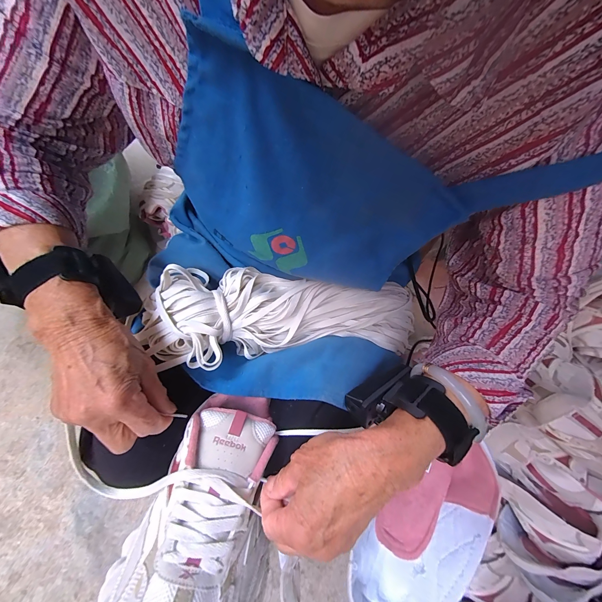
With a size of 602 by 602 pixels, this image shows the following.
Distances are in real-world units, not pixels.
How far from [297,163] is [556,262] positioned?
8.36 inches

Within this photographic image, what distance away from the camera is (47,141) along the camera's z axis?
0.783ft

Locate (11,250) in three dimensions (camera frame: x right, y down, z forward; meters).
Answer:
(-0.234, -0.041, 0.213)

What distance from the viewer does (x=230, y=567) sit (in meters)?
0.209

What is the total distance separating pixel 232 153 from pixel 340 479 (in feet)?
0.842

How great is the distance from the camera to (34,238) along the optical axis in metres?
0.218

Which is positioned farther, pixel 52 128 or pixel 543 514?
pixel 543 514

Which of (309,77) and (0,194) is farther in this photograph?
(0,194)

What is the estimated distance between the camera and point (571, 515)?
47.5 cm

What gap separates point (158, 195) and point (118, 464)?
0.689 metres

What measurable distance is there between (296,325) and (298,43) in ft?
0.789

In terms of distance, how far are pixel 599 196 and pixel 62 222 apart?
0.418 m

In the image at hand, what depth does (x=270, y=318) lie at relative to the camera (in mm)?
306

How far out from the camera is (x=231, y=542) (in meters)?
0.210

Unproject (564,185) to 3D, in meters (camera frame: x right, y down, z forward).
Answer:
(0.173, -0.076, 0.173)

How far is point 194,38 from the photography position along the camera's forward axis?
16.0cm

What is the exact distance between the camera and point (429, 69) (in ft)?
0.450

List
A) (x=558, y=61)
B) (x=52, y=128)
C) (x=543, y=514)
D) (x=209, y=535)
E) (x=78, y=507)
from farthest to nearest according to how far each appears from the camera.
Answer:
(x=78, y=507)
(x=543, y=514)
(x=52, y=128)
(x=209, y=535)
(x=558, y=61)

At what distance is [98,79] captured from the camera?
21.4 centimetres

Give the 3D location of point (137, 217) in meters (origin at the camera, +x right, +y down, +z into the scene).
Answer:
(-0.509, -0.259, 0.819)

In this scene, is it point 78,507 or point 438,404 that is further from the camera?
point 78,507

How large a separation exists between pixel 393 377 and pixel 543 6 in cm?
25.4

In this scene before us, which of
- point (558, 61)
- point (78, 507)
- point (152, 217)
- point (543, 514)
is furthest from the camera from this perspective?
point (152, 217)
